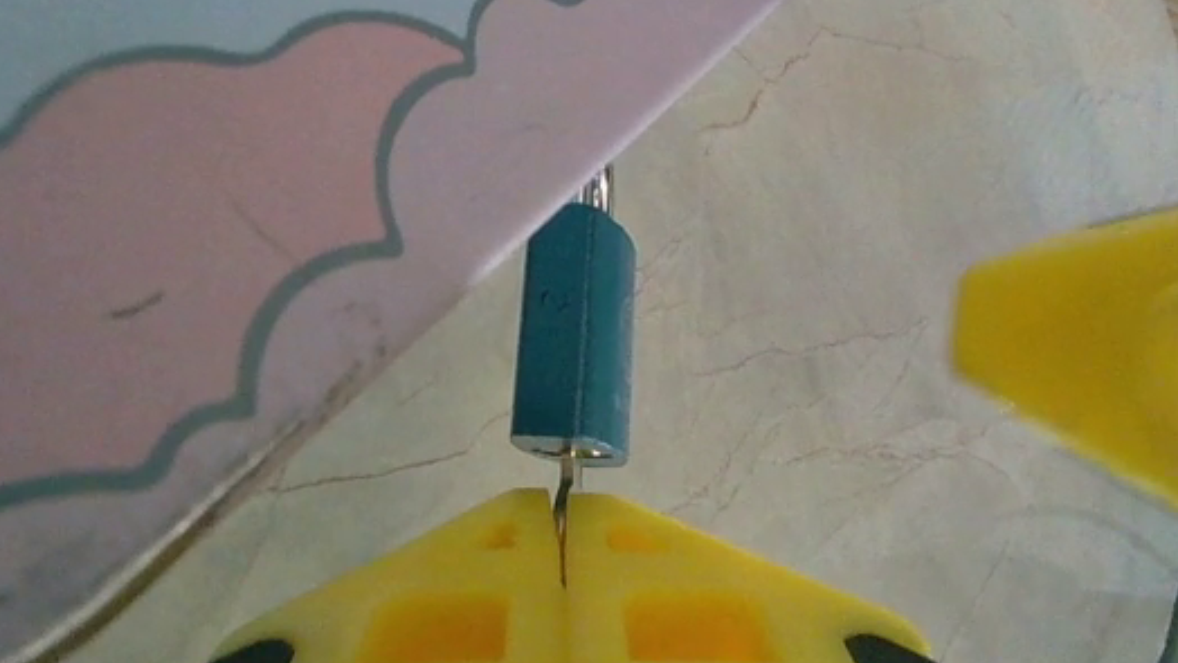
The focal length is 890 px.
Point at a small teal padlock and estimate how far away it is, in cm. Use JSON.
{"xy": [576, 338], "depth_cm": 8.7}
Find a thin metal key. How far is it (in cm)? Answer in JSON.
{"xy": [563, 491], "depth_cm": 9.0}
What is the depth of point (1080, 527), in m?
0.28
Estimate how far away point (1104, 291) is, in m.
0.11
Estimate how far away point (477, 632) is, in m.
0.07
